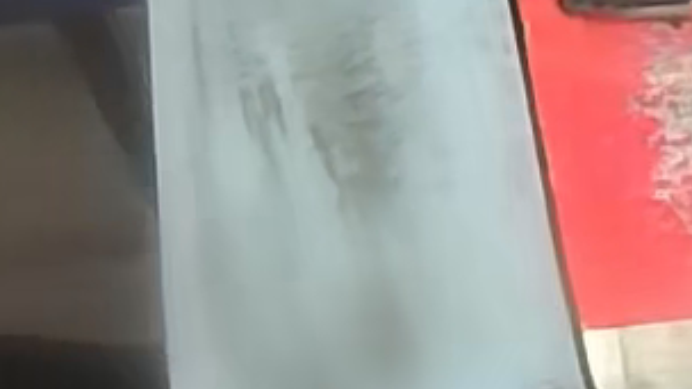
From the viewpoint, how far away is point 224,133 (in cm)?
31.8

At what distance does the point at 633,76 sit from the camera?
32.8cm

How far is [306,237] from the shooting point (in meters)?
0.308

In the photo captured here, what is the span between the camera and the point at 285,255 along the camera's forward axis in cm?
30.6

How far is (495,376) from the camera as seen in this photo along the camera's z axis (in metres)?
0.296

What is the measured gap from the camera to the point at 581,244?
1.025 feet

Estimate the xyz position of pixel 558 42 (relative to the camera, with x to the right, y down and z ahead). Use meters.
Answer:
(0.055, -0.040, 0.331)

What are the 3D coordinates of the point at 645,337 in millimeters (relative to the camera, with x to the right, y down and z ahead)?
(70, 33, 306)

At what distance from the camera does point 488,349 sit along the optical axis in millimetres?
298

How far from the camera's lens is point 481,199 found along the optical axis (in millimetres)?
310

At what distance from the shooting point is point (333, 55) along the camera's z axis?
1.060 ft

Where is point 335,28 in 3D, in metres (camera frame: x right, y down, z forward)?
(-0.003, -0.043, 0.326)
